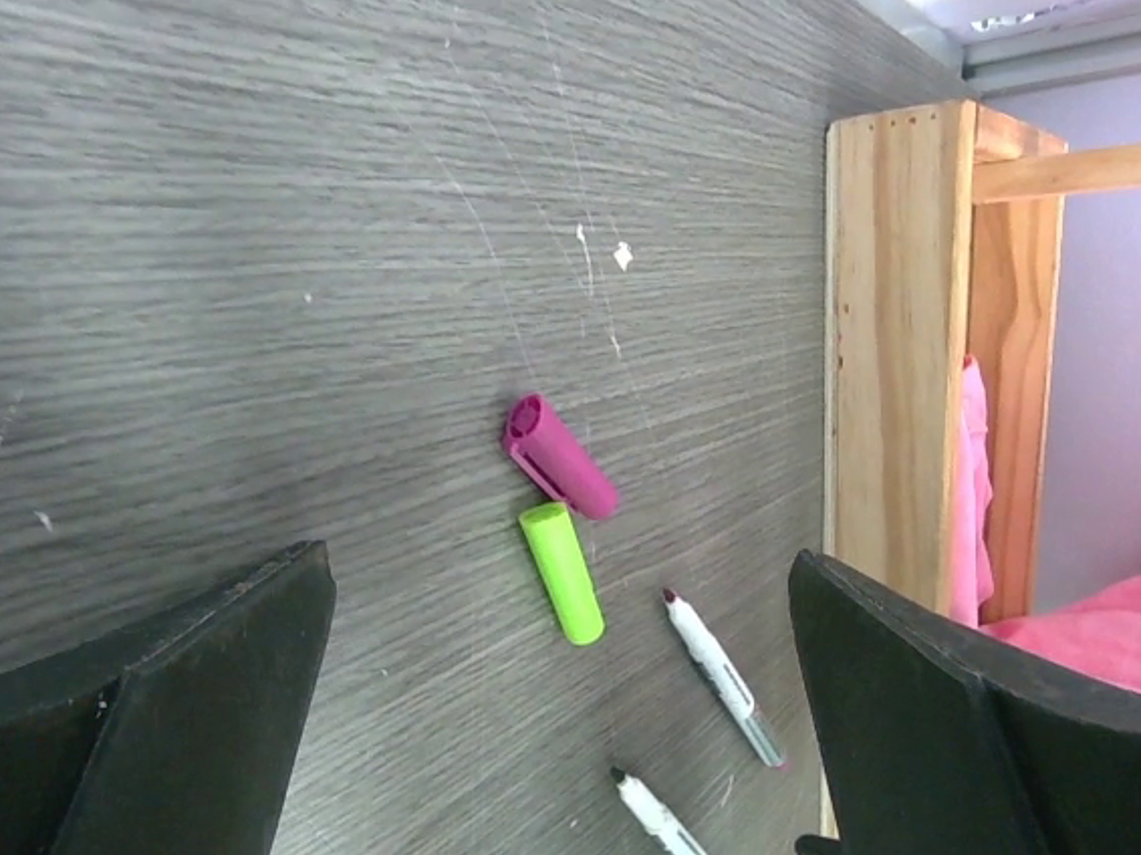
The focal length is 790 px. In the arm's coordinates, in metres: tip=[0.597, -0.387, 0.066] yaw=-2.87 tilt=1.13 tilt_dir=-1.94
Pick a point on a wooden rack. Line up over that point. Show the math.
Wooden rack: at (946, 194)
Spot straight below the gripper: (423, 539)
Gap right in the picture: about 0.206 m
Gap up in the picture: about 0.112 m
Picture right, in the arm's axes = (cos(yaw), sin(yaw)) = (cos(-2.87), sin(-2.87)) = (-0.963, -0.268)
Picture up, in the arm's axes = (-sin(yaw), cos(yaw)) = (0.268, -0.963)
Move = gap right * picture right + gap up * picture up = 0.206 * (-0.963, -0.268) + 0.112 * (0.268, -0.963) = (-0.168, -0.163) m
Goal = tip + move = (0.597, -0.387) + (-0.168, -0.163) = (0.429, -0.550) m
Length of the move = sqrt((-0.168)^2 + (-0.163)^2) = 0.234 m
Lined up to begin with (within 0.02 m)? 0.234 >= 0.02, so no
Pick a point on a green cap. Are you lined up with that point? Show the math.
Green cap: at (549, 527)
Spot straight below the gripper: (423, 539)
Gap right in the picture: about 0.029 m
Gap up in the picture: about 0.001 m
Picture right, in the arm's axes = (cos(yaw), sin(yaw)) = (cos(-2.87), sin(-2.87)) = (-0.963, -0.268)
Picture up, in the arm's axes = (-sin(yaw), cos(yaw)) = (0.268, -0.963)
Move = gap right * picture right + gap up * picture up = 0.029 * (-0.963, -0.268) + 0.001 * (0.268, -0.963) = (-0.028, -0.009) m
Goal = tip + move = (0.597, -0.387) + (-0.028, -0.009) = (0.569, -0.396) m
Length of the move = sqrt((-0.028)^2 + (-0.009)^2) = 0.029 m
Lined up (within 0.02 m)? 0.029 >= 0.02, so no
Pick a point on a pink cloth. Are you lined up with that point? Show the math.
Pink cloth: at (968, 559)
Spot straight below the gripper: (423, 539)
Gap right in the picture: about 0.277 m
Gap up in the picture: about -0.035 m
Picture right, in the arm's axes = (cos(yaw), sin(yaw)) = (cos(-2.87), sin(-2.87)) = (-0.963, -0.268)
Picture up, in the arm's axes = (-sin(yaw), cos(yaw)) = (0.268, -0.963)
Move = gap right * picture right + gap up * picture up = 0.277 * (-0.963, -0.268) + (-0.035) * (0.268, -0.963) = (-0.276, -0.041) m
Goal = tip + move = (0.597, -0.387) + (-0.276, -0.041) = (0.321, -0.428) m
Length of the move = sqrt((-0.276)^2 + (-0.041)^2) = 0.279 m
Lined up (within 0.02 m)? 0.279 >= 0.02, so no
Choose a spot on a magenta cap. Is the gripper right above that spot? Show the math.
Magenta cap: at (539, 442)
Spot straight below the gripper: (423, 539)
Gap right in the picture: about 0.026 m
Gap up in the picture: about 0.021 m
Picture right, in the arm's axes = (cos(yaw), sin(yaw)) = (cos(-2.87), sin(-2.87)) = (-0.963, -0.268)
Picture up, in the arm's axes = (-sin(yaw), cos(yaw)) = (0.268, -0.963)
Move = gap right * picture right + gap up * picture up = 0.026 * (-0.963, -0.268) + 0.021 * (0.268, -0.963) = (-0.019, -0.027) m
Goal = tip + move = (0.597, -0.387) + (-0.019, -0.027) = (0.578, -0.414) m
Length of the move = sqrt((-0.019)^2 + (-0.027)^2) = 0.033 m
Lined up (within 0.02 m)? 0.033 >= 0.02, so no
